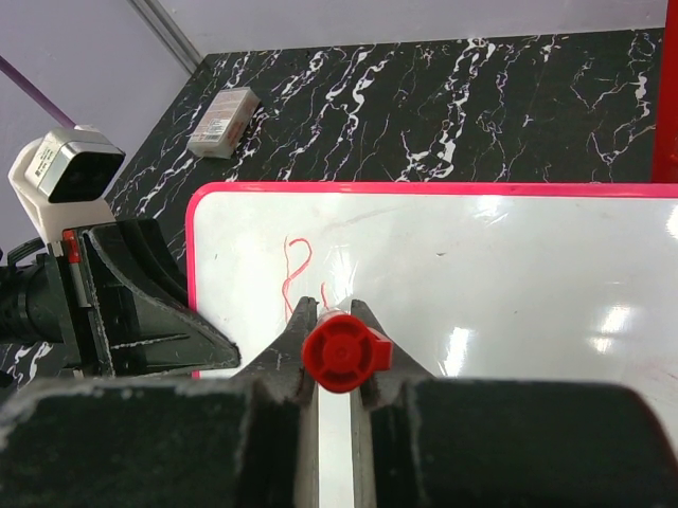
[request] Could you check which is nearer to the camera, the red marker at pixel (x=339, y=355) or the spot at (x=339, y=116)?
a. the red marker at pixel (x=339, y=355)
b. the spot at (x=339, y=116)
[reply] a
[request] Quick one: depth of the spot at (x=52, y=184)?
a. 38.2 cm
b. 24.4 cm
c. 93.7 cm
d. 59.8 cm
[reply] b
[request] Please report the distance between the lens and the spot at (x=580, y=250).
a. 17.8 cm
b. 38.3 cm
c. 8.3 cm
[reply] a
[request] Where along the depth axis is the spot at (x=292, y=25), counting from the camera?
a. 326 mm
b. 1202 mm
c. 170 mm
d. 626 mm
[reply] d
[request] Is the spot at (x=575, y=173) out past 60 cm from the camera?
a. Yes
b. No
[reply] b
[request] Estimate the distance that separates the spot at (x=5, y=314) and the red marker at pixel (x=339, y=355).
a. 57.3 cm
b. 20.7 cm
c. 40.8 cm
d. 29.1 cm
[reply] d
